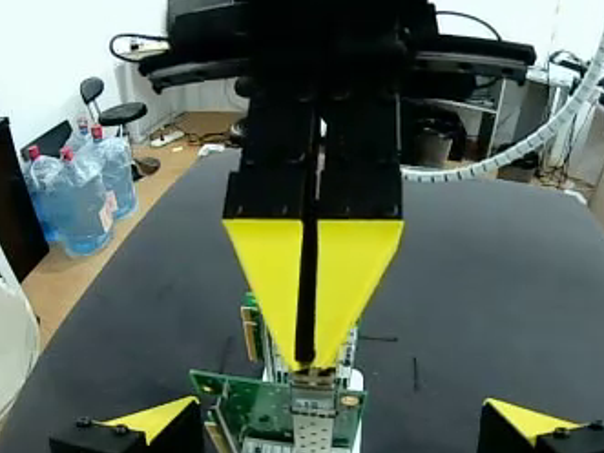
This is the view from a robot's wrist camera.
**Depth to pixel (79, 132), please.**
1.83 metres from the camera.

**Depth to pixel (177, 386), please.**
0.29 metres from the camera.

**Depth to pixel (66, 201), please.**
1.51 metres from the camera.

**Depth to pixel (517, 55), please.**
0.11 metres from the camera.

